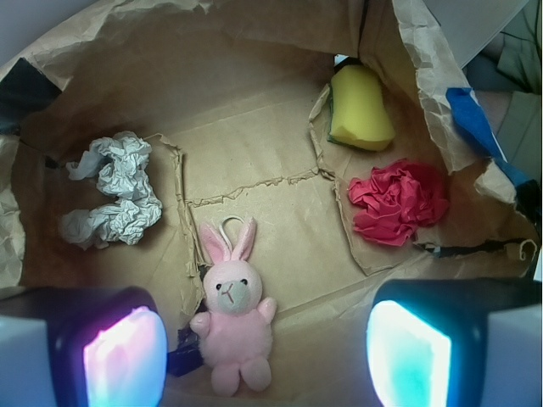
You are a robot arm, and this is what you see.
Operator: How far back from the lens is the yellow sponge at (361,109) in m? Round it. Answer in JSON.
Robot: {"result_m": 0.19}
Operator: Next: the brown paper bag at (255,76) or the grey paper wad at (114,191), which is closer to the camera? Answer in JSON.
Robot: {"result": "grey paper wad"}
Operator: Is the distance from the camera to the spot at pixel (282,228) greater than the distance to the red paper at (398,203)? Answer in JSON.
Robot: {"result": true}
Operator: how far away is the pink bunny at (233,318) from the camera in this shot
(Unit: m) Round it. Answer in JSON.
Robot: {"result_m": 0.16}
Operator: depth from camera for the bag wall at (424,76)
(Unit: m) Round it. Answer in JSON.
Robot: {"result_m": 0.12}
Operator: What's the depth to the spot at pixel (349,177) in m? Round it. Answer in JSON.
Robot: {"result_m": 0.21}
